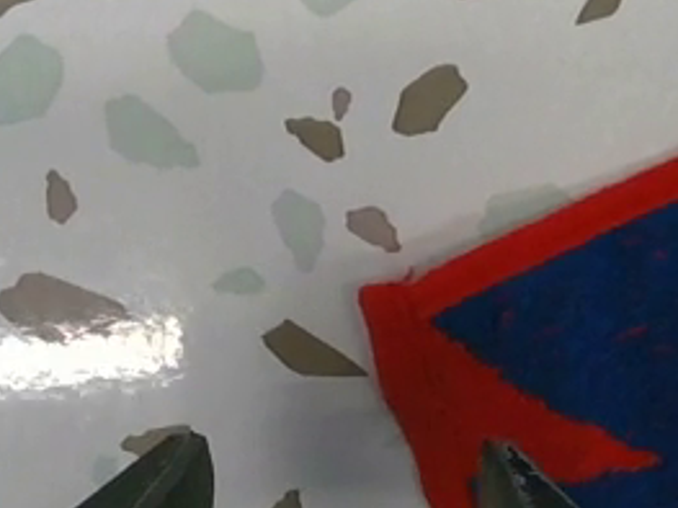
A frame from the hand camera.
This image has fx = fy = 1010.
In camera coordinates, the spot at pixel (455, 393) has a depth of 17.4 centimetres.
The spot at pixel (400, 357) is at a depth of 17.3 centimetres.
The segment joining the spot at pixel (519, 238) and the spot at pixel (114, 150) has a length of 6.9 centimetres.
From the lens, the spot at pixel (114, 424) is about 17.8 centimetres away.
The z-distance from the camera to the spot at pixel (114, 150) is 16.8 centimetres.
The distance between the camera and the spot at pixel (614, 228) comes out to 16.7 centimetres.
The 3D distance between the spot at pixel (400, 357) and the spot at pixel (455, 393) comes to 1.1 centimetres.
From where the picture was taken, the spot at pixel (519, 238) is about 16.8 centimetres away.
